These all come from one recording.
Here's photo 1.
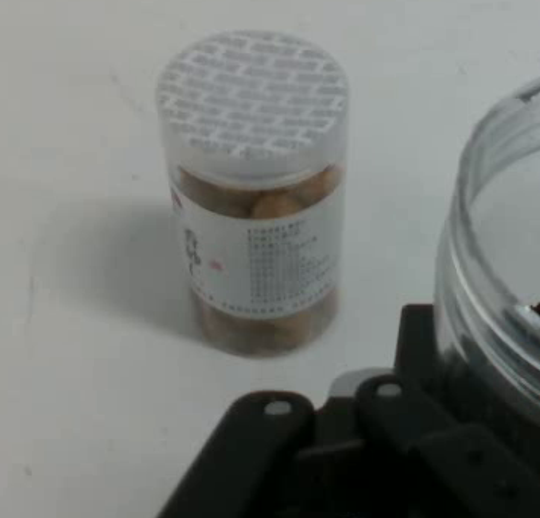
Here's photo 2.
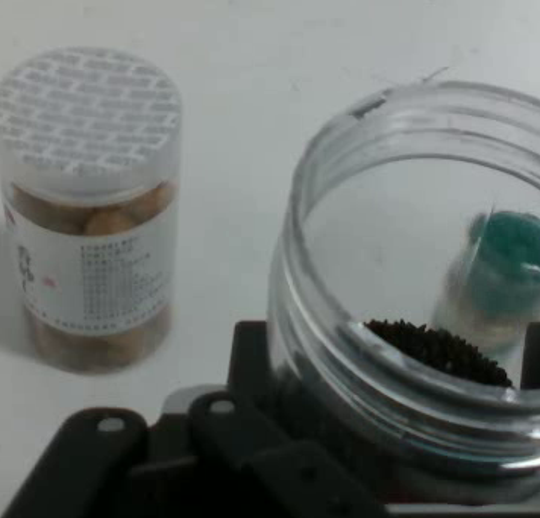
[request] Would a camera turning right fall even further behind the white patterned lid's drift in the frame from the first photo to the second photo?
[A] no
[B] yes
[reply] B
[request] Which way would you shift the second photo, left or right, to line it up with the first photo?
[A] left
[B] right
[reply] B
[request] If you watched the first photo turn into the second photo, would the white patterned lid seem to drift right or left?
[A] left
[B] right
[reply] A
